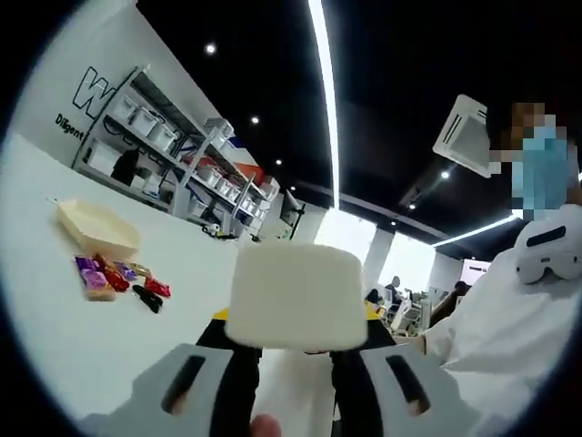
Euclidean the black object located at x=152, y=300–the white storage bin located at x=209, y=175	296 centimetres
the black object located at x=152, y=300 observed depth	18 centimetres
